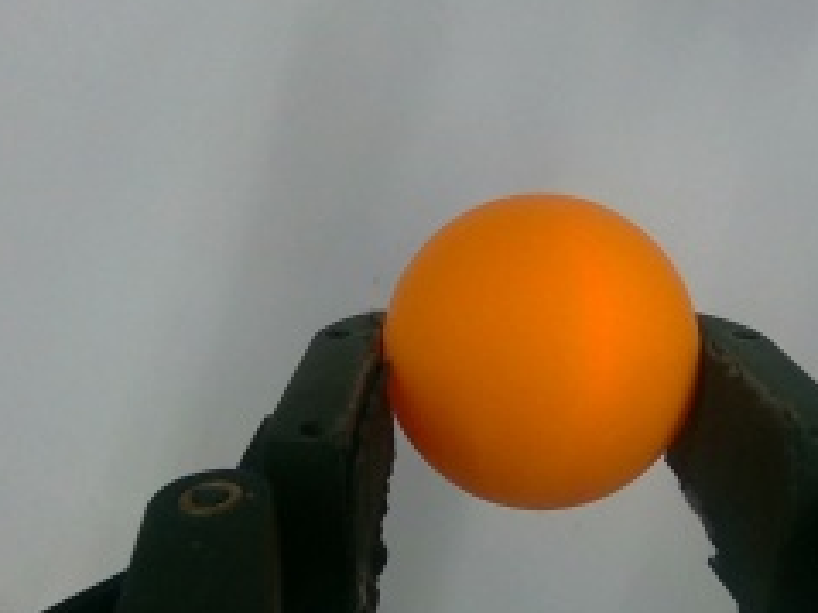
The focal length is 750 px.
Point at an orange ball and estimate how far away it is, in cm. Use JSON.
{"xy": [542, 333], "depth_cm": 7.4}
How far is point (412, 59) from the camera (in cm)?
26.8
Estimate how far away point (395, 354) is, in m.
0.084
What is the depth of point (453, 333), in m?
0.077
